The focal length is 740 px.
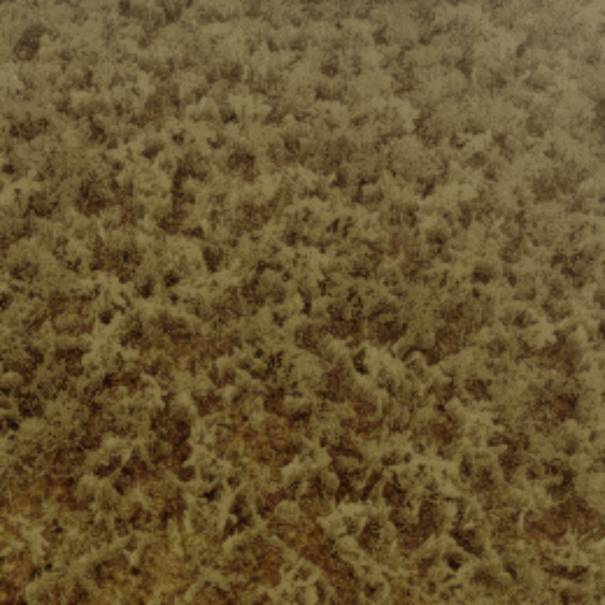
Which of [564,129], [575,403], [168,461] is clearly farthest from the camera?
[564,129]

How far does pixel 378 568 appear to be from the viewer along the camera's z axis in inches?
251

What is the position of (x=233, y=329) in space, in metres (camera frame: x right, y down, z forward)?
(-0.68, 0.20, 7.58)

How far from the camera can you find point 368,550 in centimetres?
703

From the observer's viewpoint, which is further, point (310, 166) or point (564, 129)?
point (564, 129)

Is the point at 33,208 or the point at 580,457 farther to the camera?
the point at 33,208

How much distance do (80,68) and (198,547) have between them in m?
5.89

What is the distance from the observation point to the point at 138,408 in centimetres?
725

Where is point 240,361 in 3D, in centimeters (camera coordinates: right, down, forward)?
(-60, 50, 753)

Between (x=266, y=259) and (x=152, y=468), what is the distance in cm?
237

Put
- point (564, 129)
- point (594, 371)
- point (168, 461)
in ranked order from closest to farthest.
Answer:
point (168, 461)
point (594, 371)
point (564, 129)

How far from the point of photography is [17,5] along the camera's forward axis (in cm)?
950

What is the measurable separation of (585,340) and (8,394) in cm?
580

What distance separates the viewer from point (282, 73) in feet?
31.6

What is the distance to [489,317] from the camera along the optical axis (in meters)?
8.34

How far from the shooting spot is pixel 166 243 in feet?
26.8

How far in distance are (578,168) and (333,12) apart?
4.05 meters

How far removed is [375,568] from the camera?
6.43 m

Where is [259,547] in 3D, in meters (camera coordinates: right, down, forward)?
(-0.37, 1.97, 6.89)

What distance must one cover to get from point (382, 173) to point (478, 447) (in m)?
3.32

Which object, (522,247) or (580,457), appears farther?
(522,247)

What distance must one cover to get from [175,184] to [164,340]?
2.03 metres

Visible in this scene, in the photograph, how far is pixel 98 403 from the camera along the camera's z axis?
7.26 metres
